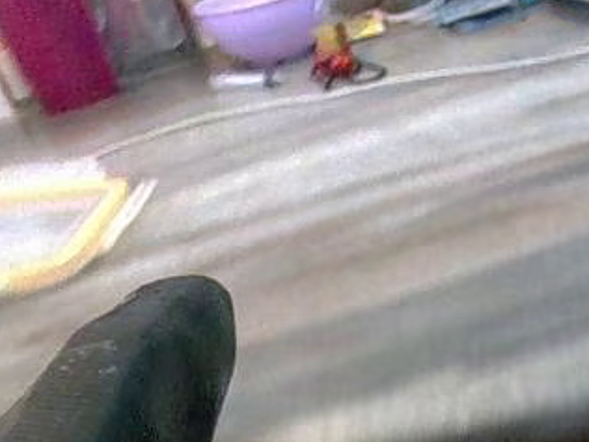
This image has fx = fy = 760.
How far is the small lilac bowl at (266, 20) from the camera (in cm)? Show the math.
Actual size ≈ 10.8 cm
Edge pixels: (213, 37), (329, 2)
Size in the image = √((329 - 213)² + (37 - 2)²) = 121 px
Depth = focal length · actual size / size in the image = 760 · 10.8 / 121 = 67.8 cm
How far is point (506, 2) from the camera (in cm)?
65.5
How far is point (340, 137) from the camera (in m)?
0.490
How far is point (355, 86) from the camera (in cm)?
57.3
